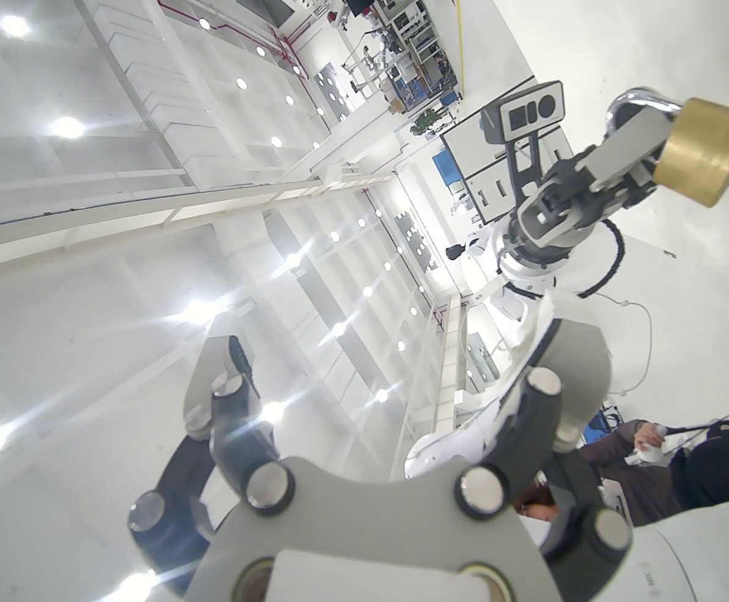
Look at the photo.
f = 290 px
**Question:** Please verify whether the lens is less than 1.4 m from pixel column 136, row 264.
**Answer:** No.

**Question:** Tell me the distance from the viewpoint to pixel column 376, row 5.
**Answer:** 3.90 m.

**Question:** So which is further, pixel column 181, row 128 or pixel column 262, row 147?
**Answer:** Pixel column 262, row 147.

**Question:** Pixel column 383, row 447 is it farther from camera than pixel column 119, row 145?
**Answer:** Yes.

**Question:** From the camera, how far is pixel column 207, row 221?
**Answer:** 3.25 m.

